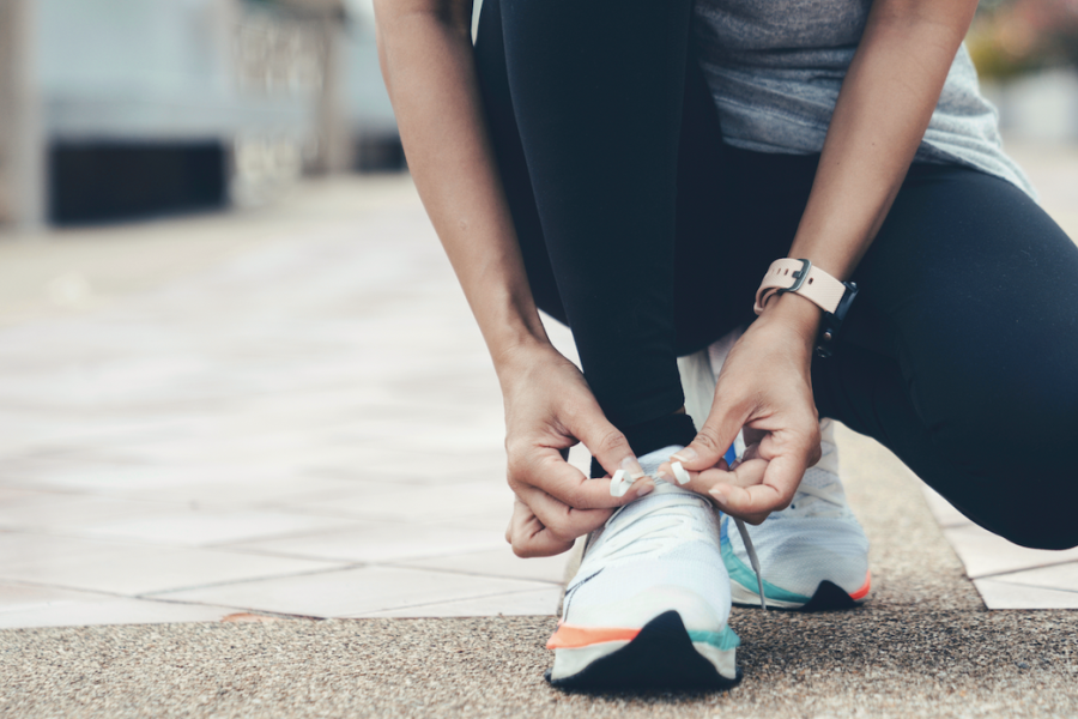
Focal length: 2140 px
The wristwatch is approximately 0.05 metres in width.
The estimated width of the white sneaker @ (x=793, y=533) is 0.09 metres.
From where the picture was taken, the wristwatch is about 1.22 metres away.
